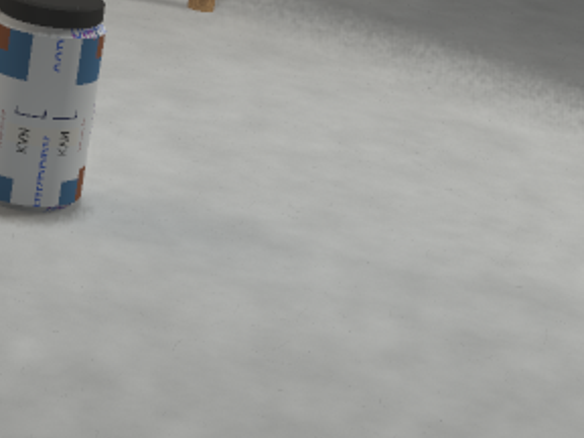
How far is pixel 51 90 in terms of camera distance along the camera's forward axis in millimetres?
1216

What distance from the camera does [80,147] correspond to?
124.8 cm

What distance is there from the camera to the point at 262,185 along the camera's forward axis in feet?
4.56

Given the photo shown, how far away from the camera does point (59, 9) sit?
120.1cm

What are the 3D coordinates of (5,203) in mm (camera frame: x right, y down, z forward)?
(-193, -10, 1244)

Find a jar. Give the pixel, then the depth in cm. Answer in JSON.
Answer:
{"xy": [37, 96], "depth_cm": 121.6}

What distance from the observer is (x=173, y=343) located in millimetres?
1081

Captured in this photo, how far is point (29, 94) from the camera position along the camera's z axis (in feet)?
3.99

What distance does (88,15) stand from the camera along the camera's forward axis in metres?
1.21

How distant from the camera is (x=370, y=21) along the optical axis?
78.82 inches
